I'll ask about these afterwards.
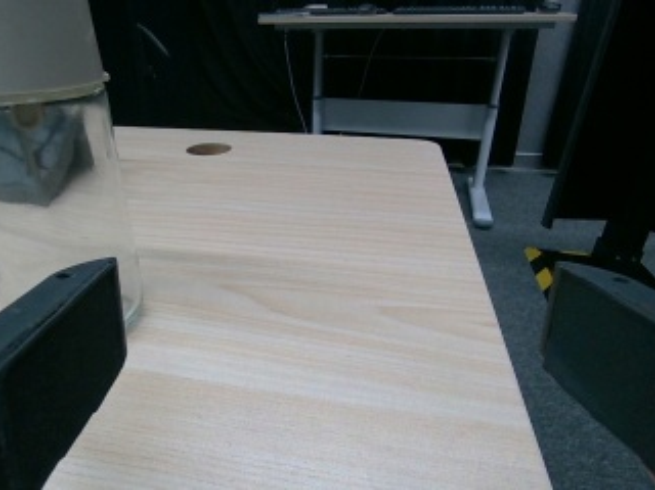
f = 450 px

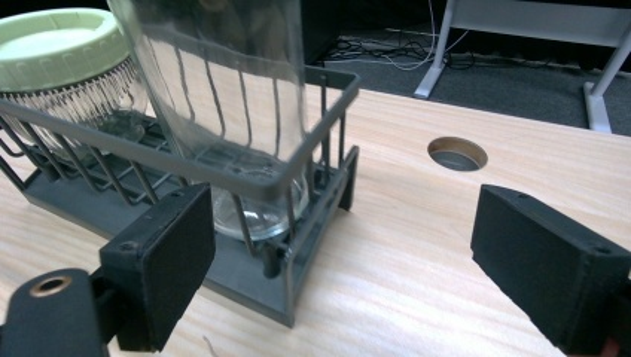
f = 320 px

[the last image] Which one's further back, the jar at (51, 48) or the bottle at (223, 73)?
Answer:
The jar.
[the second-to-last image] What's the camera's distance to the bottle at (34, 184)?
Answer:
About 0.149m.
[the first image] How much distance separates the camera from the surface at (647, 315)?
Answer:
About 0.073m.
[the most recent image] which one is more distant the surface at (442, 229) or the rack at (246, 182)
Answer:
The surface at (442, 229).
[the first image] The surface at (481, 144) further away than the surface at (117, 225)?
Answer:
Yes.
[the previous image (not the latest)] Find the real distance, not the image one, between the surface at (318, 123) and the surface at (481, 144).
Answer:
About 0.722m.
